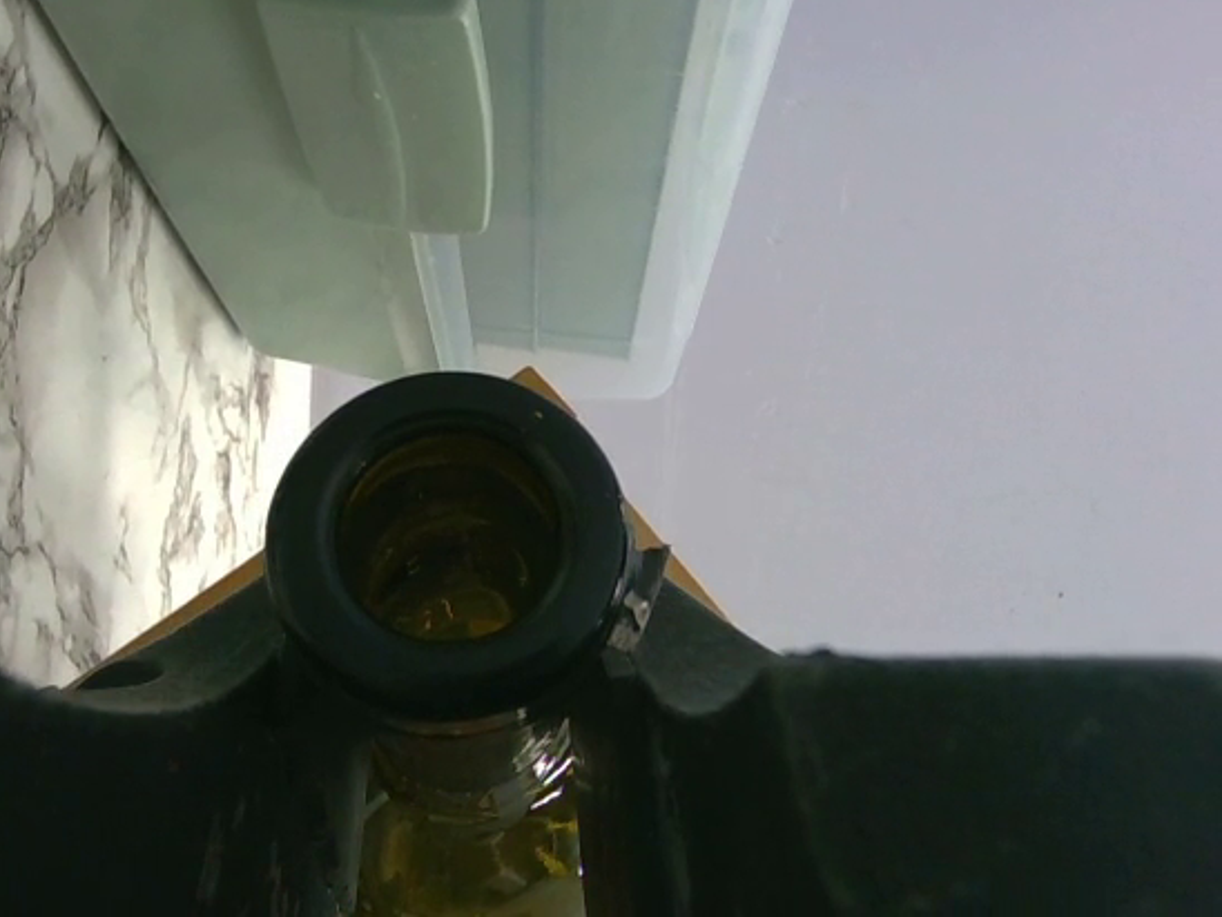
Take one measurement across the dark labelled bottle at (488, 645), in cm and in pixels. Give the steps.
Actual size ~ 2.7 cm
Endpoints: (299, 645), (605, 645)
Size in the image = 605 - 299 = 306 px
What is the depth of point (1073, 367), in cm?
52.8
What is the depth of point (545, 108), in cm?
25.4
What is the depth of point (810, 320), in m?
0.54
